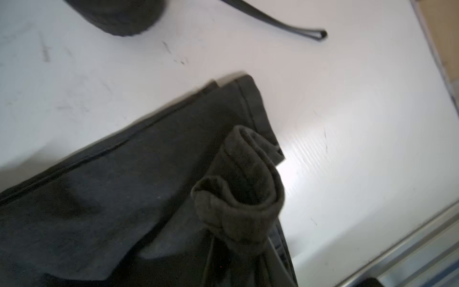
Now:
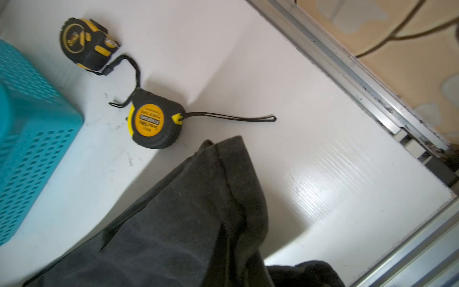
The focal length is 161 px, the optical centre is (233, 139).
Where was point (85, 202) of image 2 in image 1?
out of view
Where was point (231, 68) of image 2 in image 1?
out of view
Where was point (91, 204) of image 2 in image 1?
out of view
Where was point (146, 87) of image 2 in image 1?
out of view
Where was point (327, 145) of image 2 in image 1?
[378, 93]
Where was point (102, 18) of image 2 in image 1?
out of view
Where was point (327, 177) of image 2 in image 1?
[367, 136]
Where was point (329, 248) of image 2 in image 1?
[347, 227]
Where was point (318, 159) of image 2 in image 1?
[362, 110]
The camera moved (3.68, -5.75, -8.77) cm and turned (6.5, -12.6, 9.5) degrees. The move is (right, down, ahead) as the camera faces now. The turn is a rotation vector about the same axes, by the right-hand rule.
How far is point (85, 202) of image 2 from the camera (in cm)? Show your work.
Same point in image 1: out of view, so can't triangulate
Depth: about 26.5 cm
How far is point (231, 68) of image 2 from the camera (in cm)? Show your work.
Same point in image 1: out of view, so can't triangulate
Depth: about 22.9 cm
